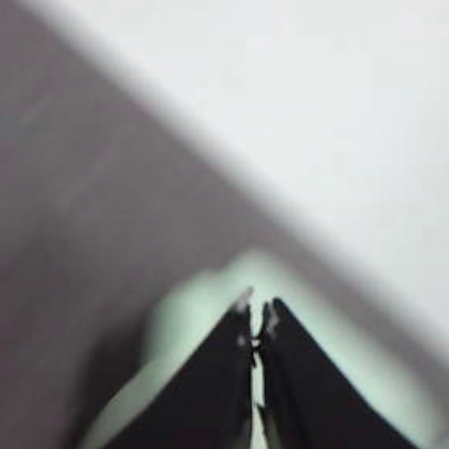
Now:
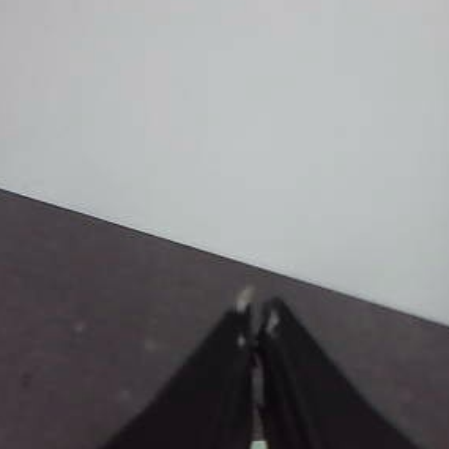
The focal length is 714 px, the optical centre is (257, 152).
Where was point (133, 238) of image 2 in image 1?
[87, 73]
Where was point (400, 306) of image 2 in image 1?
[321, 251]
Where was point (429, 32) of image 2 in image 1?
out of view
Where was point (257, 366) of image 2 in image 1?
on the gripper
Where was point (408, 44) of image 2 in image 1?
out of view
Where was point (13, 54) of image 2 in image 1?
out of view
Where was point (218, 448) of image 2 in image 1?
on the gripper
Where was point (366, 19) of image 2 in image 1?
out of view
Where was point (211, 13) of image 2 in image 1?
out of view
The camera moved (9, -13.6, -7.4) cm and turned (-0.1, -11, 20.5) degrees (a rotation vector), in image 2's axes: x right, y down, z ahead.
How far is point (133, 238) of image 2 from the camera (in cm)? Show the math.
In image 1: (87, 73)
Lens distortion: small
With the camera's turn undone = (87, 73) rotated by (0.1, 11, -20.5) degrees = (208, 113)
Parallax in y = 113 - 238 = -125 px
Pixels from centre = 113 - 152 = -39 px
Depth = (focal length · move down - pixels from centre · move ahead) / parallax = (714 · (-13.6) - (-39) · (-7.4)) / (-125) = (-9710.4 - 288.6) / (-125) = -9999 / (-125) = 80.0 cm
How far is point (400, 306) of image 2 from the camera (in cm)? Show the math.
In image 1: (321, 251)
Lens distortion: small
With the camera's turn undone = (321, 251) rotated by (0.1, 11, -20.5) degrees = (493, 199)
Parallax in y = 199 - 306 = -107 px
Pixels from centre = 199 - 152 = 47 px
Depth = (focal length · move down - pixels from centre · move ahead) / parallax = (714 · (-13.6) - 47 · (-7.4)) / (-107) = (-9710.4 - (-347.8)) / (-107) = -9362.6 / (-107) = 87.5 cm
